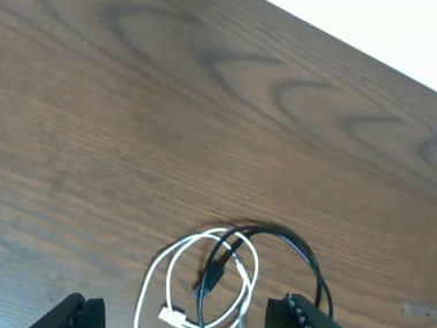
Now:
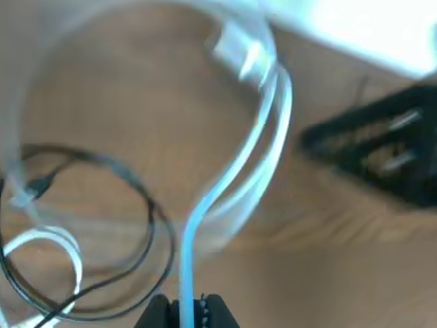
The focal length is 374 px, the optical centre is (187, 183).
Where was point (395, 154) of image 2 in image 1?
moved
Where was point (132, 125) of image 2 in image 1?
[319, 201]
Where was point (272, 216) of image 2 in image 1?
[420, 315]
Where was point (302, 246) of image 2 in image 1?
out of view
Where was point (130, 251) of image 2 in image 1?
hidden
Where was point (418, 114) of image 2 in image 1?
moved
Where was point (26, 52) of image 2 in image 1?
[255, 123]
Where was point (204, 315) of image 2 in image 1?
on the gripper
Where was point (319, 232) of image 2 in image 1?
out of view
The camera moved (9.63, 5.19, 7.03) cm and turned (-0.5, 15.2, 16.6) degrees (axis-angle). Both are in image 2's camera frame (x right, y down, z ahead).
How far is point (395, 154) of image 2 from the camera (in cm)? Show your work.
Same point in image 1: it moved, so can't triangulate
Depth by eye ≈ 19.9 cm
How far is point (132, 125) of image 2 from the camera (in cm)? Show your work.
Same point in image 1: (319, 201)
Lens distortion: small
Corrected for the turn = (319, 201) rotated by (0.5, -15.2, -16.6) degrees = (215, 174)
Disparity in x = 215 - 132 = 83 px
Pixels from centre = 215 - 187 = 28 px
Depth = (focal length × move right - pixels from centre × move ahead) / disparity = (374 × 9.63 - 28 × 7.03) / 83 = (3601.62 - 196.84) / 83 = 3404.78 / 83 = 41.0 cm
